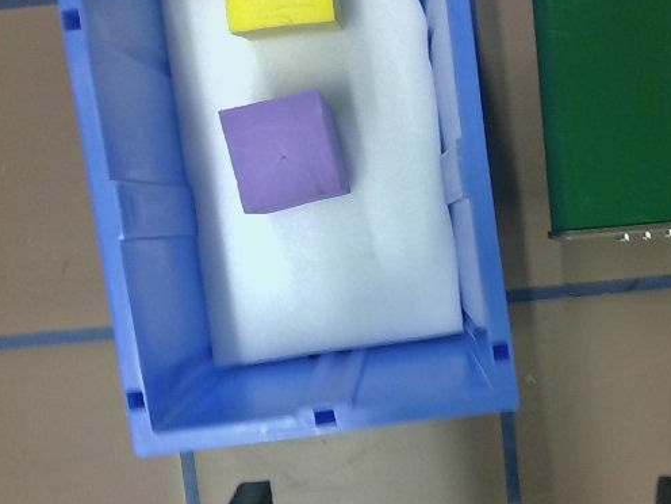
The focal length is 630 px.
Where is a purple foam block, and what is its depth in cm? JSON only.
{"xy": [282, 140], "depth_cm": 36.1}
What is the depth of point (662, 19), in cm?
38.1
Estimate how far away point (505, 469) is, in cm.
47.4
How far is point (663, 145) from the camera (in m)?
0.39
